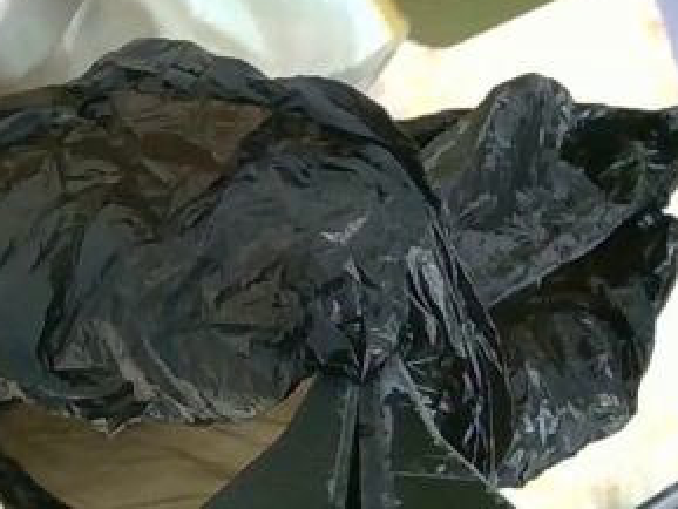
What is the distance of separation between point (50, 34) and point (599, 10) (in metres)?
0.520

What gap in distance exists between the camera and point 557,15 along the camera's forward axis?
70.8 cm

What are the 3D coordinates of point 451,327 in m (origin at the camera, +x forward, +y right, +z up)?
(0.147, 0.016, -0.011)

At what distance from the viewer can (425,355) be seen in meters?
0.143

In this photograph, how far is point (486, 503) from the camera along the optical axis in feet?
0.298

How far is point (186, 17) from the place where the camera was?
0.316m

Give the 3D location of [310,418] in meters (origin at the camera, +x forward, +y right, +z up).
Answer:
(0.116, -0.003, -0.019)

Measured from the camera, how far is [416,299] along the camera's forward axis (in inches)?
5.58

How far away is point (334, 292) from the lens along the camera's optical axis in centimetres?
13.7

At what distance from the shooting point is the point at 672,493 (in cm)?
65.4

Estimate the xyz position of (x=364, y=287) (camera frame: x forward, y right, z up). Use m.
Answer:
(0.138, 0.004, -0.004)

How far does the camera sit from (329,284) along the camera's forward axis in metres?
0.138

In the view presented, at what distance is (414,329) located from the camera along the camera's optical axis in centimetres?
14.1
